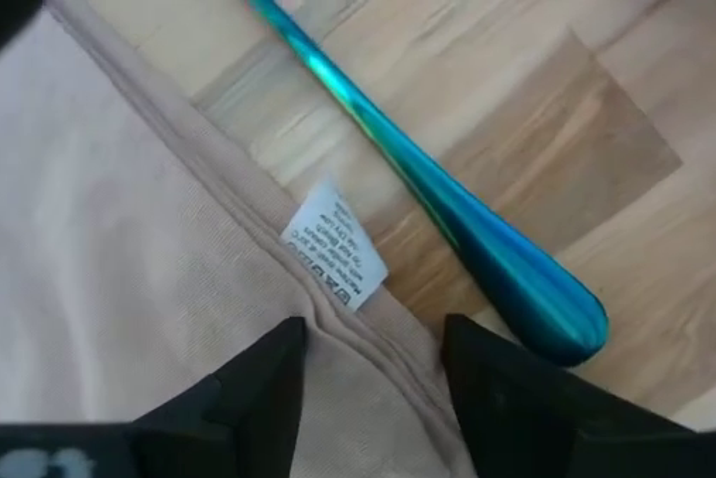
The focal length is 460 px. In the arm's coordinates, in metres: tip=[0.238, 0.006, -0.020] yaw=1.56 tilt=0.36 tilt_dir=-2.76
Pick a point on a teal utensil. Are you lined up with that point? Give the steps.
Teal utensil: at (448, 198)
Spot straight below the gripper: (380, 338)
Offset right in the picture ≈ 0.015 m
Offset up in the picture ≈ 0.032 m
Picture right, in the arm's axes = (cos(yaw), sin(yaw)) = (cos(1.56), sin(1.56)) = (0.011, 1.000)
Picture up, in the arm's axes = (-sin(yaw), cos(yaw)) = (-1.000, 0.011)
Move = offset right × picture right + offset up × picture up = 0.015 × (0.011, 1.000) + 0.032 × (-1.000, 0.011) = (-0.032, 0.015) m
Goal = tip + move = (0.238, 0.006) + (-0.032, 0.015) = (0.206, 0.021) m
Distance to move = √((-0.032)² + 0.015²) = 0.035 m
Lined up (within 0.02 m)? 0.035 ≥ 0.02, so no
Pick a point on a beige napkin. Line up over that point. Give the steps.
Beige napkin: at (51, 255)
Spot straight below the gripper: (380, 338)
Offset right in the picture ≈ -0.086 m
Offset up in the picture ≈ 0.020 m
Picture right, in the arm's axes = (cos(yaw), sin(yaw)) = (cos(1.56), sin(1.56)) = (0.011, 1.000)
Picture up, in the arm's axes = (-sin(yaw), cos(yaw)) = (-1.000, 0.011)
Move = offset right × picture right + offset up × picture up = -0.086 × (0.011, 1.000) + 0.020 × (-1.000, 0.011) = (-0.021, -0.086) m
Goal = tip + move = (0.238, 0.006) + (-0.021, -0.086) = (0.217, -0.080) m
Distance to move = √((-0.021)² + (-0.086)²) = 0.089 m
Already lined up (within 0.02 m)? 0.089 ≥ 0.02, so no
